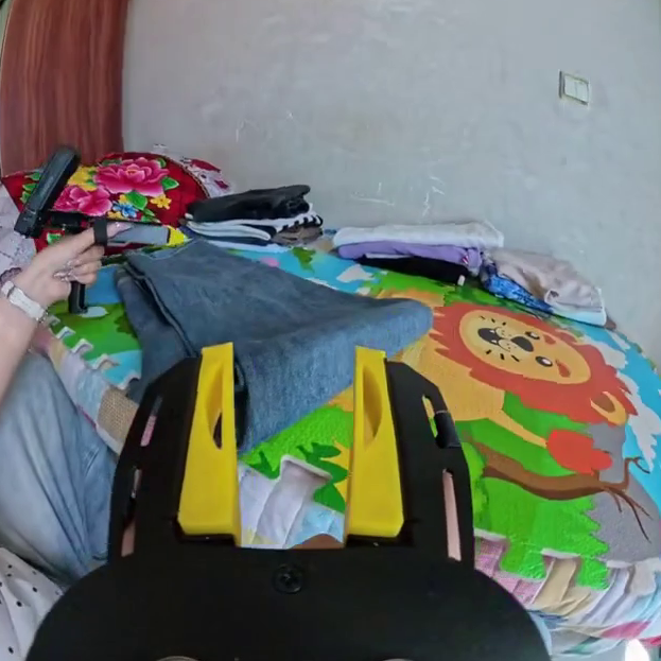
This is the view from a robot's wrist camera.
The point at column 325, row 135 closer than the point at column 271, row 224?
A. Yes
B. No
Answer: B
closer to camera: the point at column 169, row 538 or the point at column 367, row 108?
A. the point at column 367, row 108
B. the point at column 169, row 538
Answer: B
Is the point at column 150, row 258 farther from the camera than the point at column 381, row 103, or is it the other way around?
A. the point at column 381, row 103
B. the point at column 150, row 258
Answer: A
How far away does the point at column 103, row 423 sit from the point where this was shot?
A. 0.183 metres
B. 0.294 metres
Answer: B
